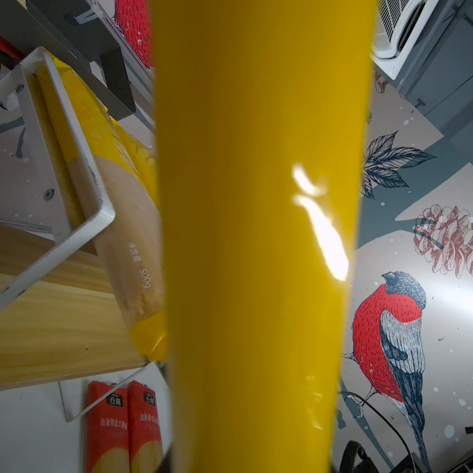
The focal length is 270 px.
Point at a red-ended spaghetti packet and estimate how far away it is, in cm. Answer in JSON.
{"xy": [146, 447], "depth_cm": 48.3}
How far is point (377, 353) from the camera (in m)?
0.672
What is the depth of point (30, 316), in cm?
30.1
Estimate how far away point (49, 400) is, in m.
0.424
